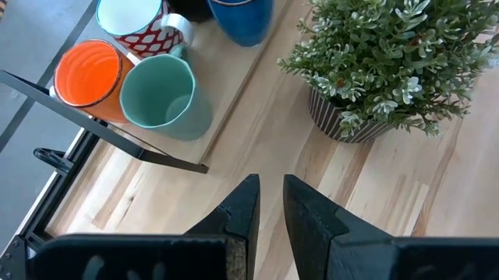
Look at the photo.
Input: For alignment with the red-patterned white mug at (150, 29), is a left correction of the hand required? Write 1 for yes and 0 for no.
Output: 1
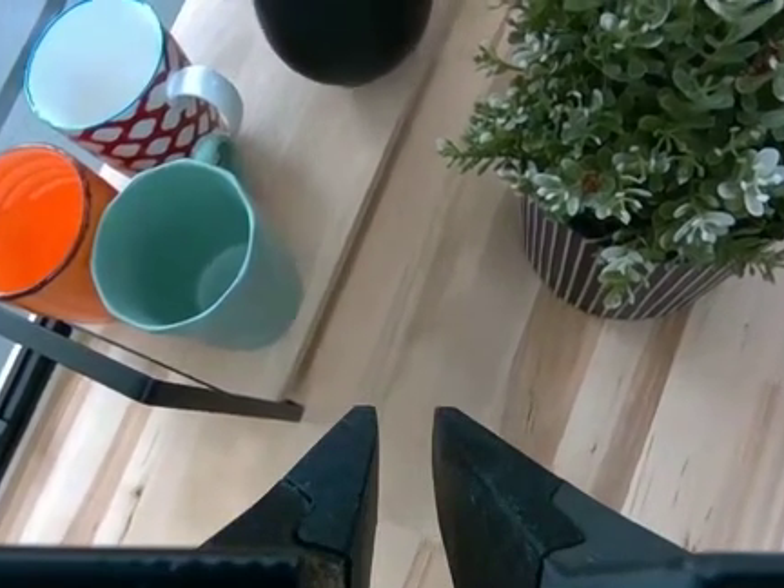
Input: For alignment with the teal-green mug at (195, 273), is a left correction of the hand required? Write 1 for yes and 0 for no.
Output: 1
